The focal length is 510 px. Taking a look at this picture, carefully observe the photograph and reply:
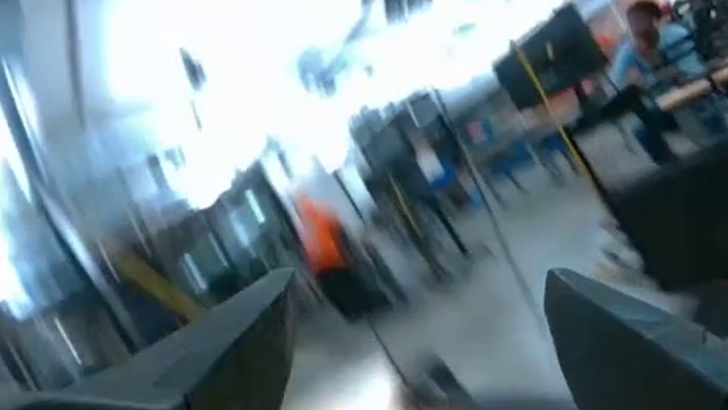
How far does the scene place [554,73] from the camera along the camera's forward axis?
2715mm

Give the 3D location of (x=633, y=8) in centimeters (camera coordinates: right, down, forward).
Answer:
(148.0, -107.8, 272.9)

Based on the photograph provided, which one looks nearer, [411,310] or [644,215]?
[644,215]

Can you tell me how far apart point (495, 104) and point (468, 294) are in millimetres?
1491

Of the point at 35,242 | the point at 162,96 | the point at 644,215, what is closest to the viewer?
the point at 644,215

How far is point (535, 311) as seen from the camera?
2831mm

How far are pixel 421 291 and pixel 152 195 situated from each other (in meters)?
2.10

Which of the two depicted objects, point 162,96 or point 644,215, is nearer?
point 644,215

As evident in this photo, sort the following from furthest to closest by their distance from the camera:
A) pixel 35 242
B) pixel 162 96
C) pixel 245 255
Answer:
pixel 245 255 → pixel 162 96 → pixel 35 242

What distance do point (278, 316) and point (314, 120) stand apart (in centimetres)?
387.5

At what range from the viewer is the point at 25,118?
2.84 m

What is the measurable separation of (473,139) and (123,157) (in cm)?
255.4

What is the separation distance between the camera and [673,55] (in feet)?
8.08

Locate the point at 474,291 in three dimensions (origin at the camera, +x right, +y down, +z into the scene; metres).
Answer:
(0.818, 0.636, 3.752)

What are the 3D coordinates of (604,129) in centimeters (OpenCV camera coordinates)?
(141.4, -44.2, 293.7)

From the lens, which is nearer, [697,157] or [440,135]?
[697,157]

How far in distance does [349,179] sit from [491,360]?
1846 mm

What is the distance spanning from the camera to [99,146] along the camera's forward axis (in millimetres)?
3362

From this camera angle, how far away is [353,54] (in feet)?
12.29

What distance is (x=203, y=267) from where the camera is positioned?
3.78 meters

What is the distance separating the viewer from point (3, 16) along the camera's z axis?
2491mm

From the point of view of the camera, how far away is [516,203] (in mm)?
4065

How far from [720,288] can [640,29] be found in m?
1.44
